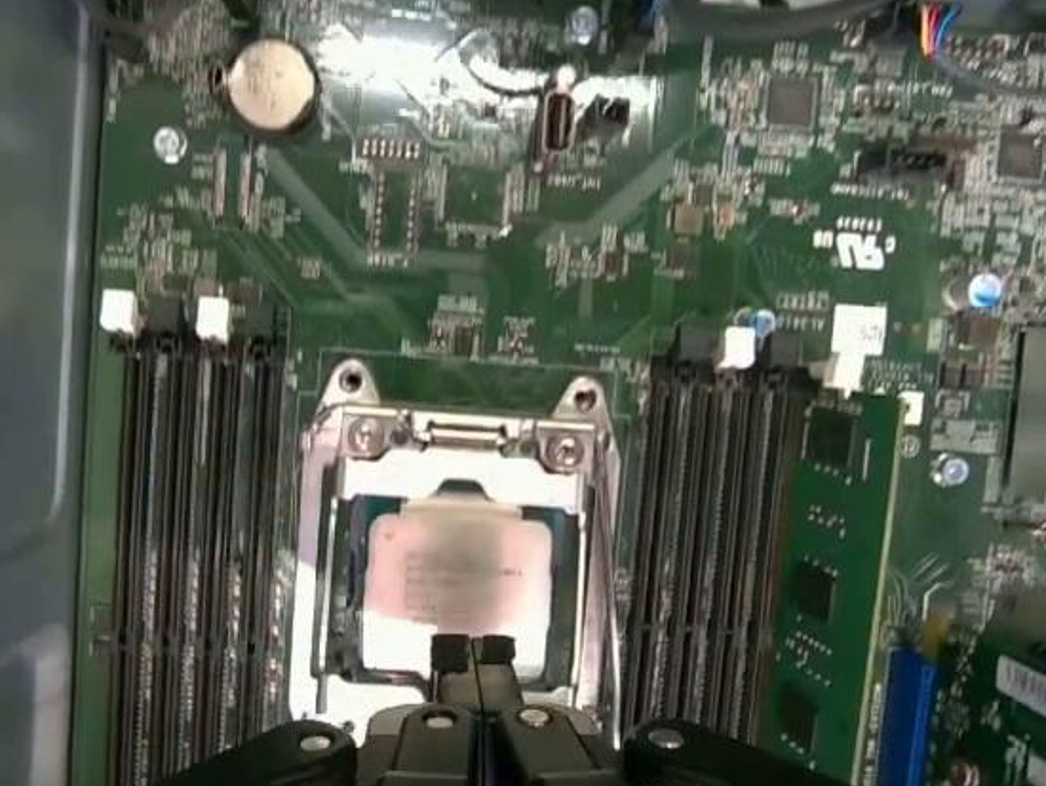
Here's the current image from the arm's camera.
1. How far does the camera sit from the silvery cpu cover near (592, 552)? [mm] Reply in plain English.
The silvery cpu cover near (592, 552) appears at a camera distance of 181mm.
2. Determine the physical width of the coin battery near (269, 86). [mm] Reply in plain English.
A grasp on the coin battery near (269, 86) requires a jaw opening of about 22mm.
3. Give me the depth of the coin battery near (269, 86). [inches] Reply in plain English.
The z-distance from the camera to the coin battery near (269, 86) is 6.7in.
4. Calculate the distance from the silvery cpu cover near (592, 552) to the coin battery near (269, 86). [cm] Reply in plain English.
The Euclidean distance from the silvery cpu cover near (592, 552) to the coin battery near (269, 86) measures 13.2cm.
